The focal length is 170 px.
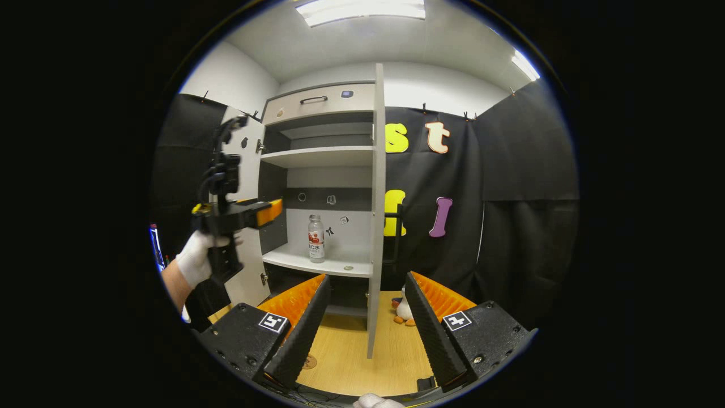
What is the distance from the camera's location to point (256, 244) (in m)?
0.625

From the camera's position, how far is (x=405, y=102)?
3.225 ft

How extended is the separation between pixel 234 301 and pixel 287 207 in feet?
2.088

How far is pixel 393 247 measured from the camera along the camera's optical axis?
1102 millimetres

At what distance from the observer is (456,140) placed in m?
0.988

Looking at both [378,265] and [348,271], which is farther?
[348,271]

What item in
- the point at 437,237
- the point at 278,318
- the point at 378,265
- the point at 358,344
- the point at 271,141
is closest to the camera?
the point at 278,318

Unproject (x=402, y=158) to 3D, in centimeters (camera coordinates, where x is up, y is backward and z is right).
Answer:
(43.5, -103.0, 25.9)

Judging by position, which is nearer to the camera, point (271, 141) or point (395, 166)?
point (271, 141)

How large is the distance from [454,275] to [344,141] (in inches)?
51.19

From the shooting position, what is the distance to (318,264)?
0.654 metres

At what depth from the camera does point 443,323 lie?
0.066 metres

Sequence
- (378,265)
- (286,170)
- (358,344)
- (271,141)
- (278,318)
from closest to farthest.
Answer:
(278,318) < (378,265) < (358,344) < (271,141) < (286,170)

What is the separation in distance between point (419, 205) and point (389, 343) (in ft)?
3.037

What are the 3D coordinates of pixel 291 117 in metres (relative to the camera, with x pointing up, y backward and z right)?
(0.432, -0.494, -0.270)

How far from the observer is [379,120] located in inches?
10.27

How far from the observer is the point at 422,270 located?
45.15 inches

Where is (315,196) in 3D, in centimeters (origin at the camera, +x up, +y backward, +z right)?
(12.0, -85.1, -24.1)

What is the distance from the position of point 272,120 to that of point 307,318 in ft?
2.446

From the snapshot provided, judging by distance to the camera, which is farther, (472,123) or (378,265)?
(472,123)

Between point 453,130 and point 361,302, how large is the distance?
4.574 feet

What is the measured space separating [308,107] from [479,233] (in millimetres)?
1377

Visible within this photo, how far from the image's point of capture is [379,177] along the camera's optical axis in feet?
0.877
